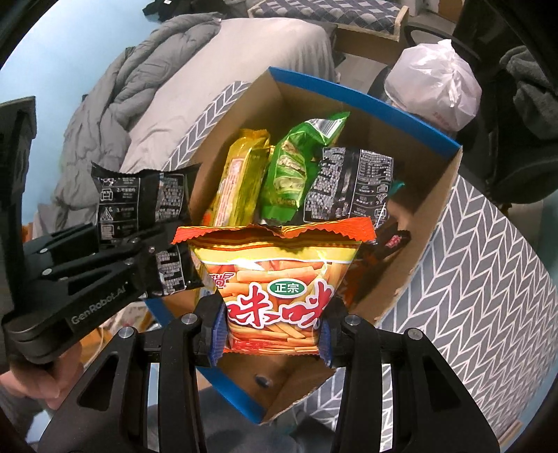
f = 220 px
camera to the spot at pixel (x=218, y=71) distance pls
76.5 centimeters.
camera to the spot at pixel (x=218, y=257) distance pls
8.2 centimeters.
camera to the spot at pixel (x=387, y=99) distance pls
43.8 centimeters.
camera to the spot at pixel (x=104, y=269) distance pls
8.3 centimeters.
